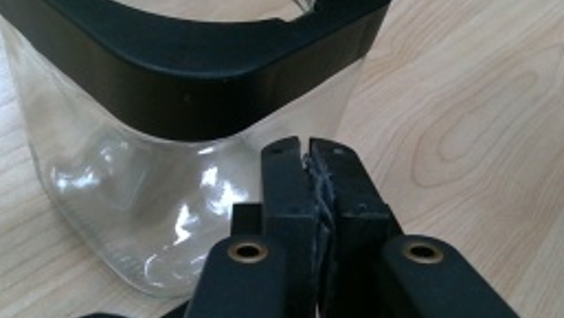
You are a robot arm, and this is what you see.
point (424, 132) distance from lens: 21 cm
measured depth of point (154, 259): 13 cm
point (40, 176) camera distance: 15 cm
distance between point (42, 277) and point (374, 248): 10 cm
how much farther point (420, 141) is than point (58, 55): 12 cm
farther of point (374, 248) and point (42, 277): Point (42, 277)
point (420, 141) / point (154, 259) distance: 12 cm
